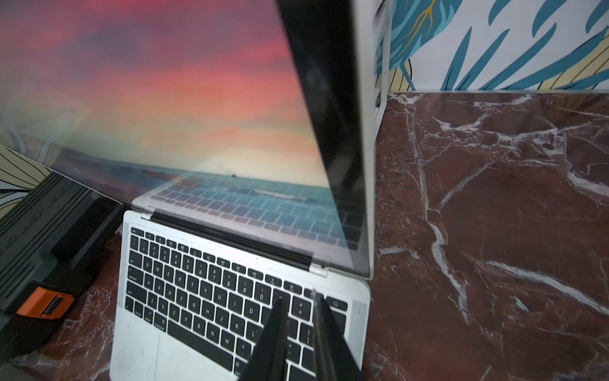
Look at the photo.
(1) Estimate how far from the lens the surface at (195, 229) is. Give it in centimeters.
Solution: 23.6
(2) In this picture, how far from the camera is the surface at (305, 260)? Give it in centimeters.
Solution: 18.3
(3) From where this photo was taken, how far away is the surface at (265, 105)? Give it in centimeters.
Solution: 5.4
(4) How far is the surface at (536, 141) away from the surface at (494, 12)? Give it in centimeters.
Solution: 21.4
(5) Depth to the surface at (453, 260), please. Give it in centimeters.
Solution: 27.2
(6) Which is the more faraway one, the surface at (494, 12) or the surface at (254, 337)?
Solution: surface at (494, 12)
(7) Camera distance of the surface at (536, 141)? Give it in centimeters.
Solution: 33.2
